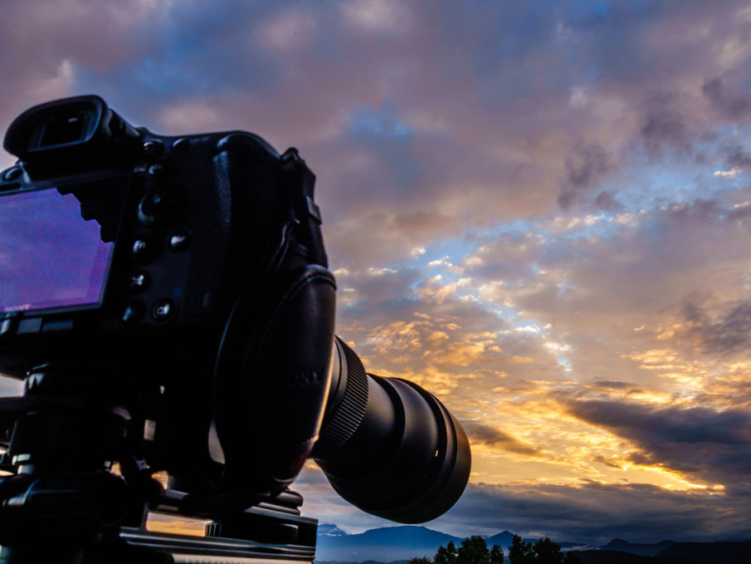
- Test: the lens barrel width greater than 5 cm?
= Yes
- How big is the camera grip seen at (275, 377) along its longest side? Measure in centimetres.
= 10.2
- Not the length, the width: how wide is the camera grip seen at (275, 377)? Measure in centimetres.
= 4.6
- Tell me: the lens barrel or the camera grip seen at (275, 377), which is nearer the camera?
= camera grip
